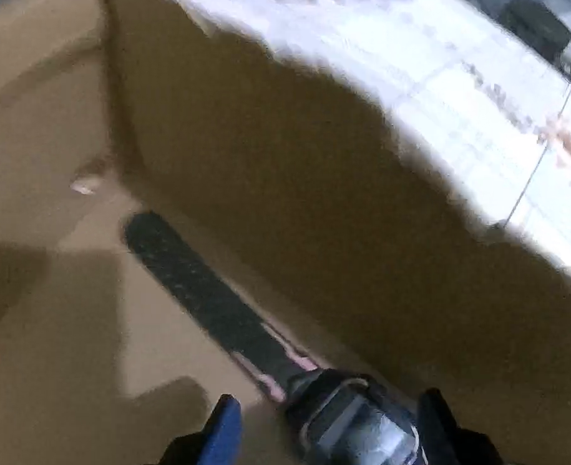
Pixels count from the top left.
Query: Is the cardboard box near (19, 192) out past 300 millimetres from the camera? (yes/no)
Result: No
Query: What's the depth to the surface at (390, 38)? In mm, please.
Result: Around 280 millimetres
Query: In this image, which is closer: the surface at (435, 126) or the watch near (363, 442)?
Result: The watch near (363, 442)
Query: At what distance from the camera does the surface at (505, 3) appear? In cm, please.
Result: Around 125.6 centimetres
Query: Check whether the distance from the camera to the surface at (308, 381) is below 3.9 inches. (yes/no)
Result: No
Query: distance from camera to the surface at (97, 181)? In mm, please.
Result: Around 164 millimetres
